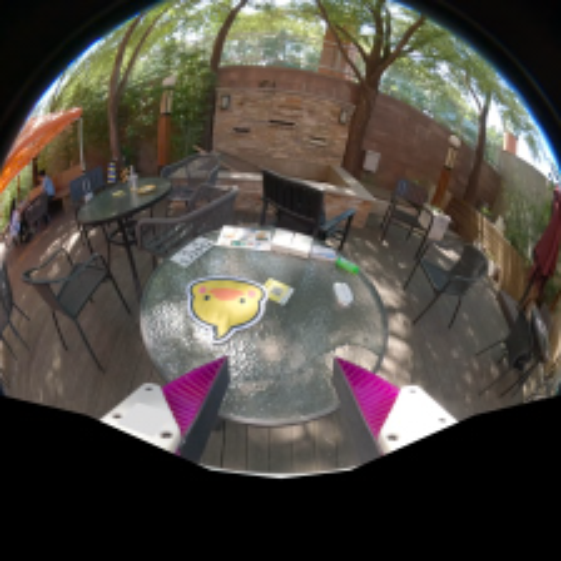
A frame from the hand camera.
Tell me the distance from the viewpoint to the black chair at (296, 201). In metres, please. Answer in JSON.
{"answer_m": 1.286}
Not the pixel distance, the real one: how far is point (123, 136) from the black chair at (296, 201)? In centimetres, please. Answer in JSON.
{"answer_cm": 416.1}
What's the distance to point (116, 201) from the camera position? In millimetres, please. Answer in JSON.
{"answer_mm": 1074}
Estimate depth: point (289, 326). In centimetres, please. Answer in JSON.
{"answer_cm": 58.7}
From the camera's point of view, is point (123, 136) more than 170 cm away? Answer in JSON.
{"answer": true}
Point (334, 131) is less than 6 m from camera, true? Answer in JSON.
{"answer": true}
